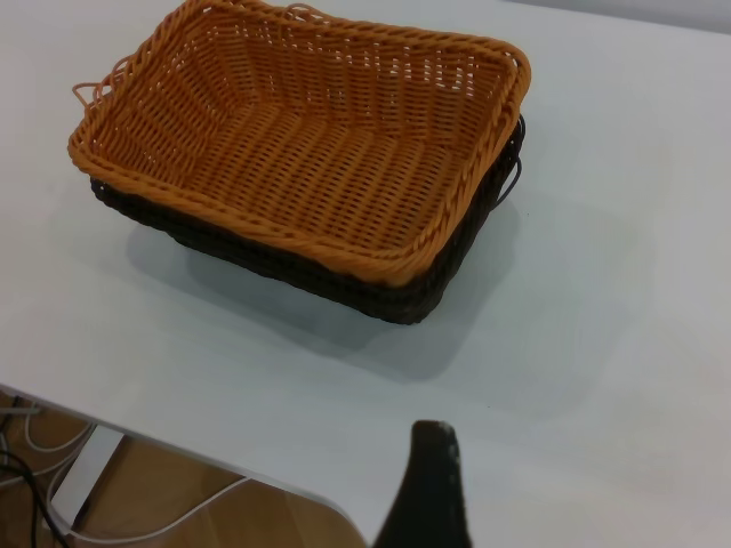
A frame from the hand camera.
quick q: pixel (99,450) under 210 cm from the cam? Format: JSON
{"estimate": true}
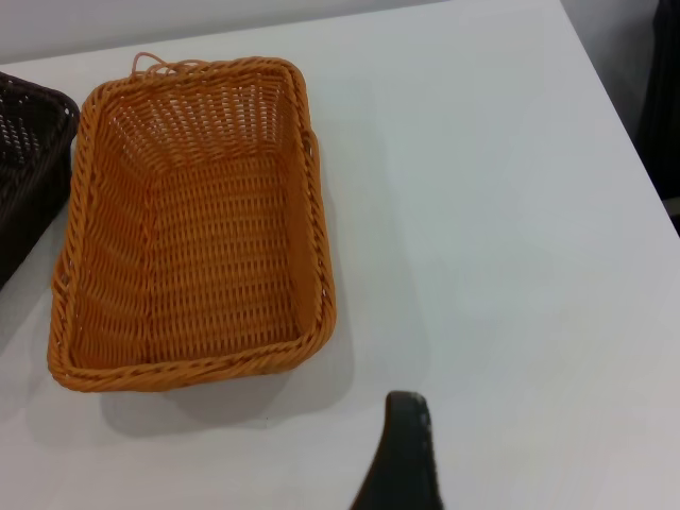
quick q: pixel (459,61) under 100 cm from the cam? Format: JSON
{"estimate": true}
